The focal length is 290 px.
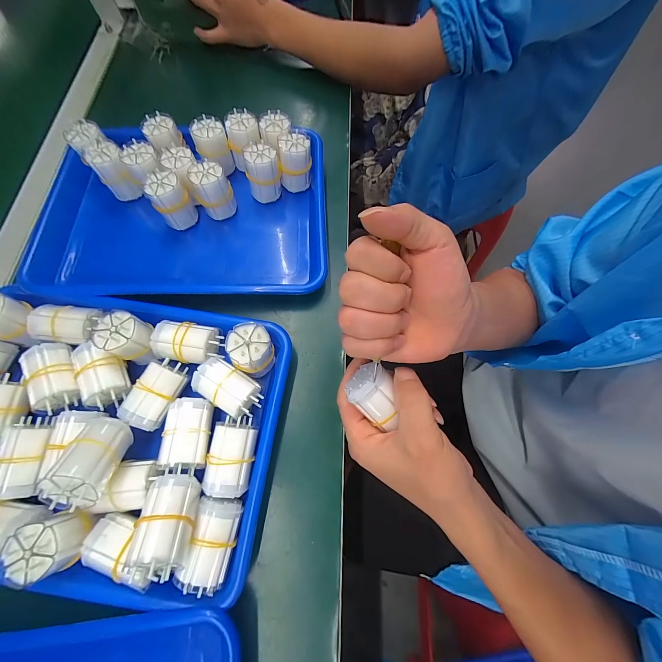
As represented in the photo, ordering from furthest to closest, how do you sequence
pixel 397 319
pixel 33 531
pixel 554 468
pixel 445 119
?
pixel 445 119, pixel 554 468, pixel 33 531, pixel 397 319

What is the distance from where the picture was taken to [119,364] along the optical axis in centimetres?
28.3

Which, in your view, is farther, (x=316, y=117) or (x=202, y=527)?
(x=316, y=117)

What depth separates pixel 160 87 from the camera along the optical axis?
0.513 meters

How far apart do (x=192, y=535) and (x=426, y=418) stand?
0.672ft

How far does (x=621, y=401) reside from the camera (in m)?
0.249

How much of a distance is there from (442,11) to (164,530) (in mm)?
604

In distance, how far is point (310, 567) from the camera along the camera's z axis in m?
0.258

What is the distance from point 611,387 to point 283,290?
1.066ft

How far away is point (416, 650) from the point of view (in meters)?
0.810

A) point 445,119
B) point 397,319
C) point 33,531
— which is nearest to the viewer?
point 397,319

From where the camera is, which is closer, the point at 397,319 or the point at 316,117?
the point at 397,319

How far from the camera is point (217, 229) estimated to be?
1.230ft

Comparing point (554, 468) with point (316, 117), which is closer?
point (554, 468)

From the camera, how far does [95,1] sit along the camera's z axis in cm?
48.5

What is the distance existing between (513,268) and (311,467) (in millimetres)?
335

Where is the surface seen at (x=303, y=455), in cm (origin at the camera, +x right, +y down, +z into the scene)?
(-2.7, 12.3, 28.7)

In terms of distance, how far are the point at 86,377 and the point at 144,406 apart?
60 mm

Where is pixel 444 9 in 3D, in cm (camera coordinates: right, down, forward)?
(13.6, -38.6, 34.9)

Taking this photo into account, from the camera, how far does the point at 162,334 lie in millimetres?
287

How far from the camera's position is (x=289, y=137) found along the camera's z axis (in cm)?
34.2

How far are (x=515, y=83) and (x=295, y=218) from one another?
43.3cm

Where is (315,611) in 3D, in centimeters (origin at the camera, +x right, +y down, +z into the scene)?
(-1.3, 23.7, 24.6)
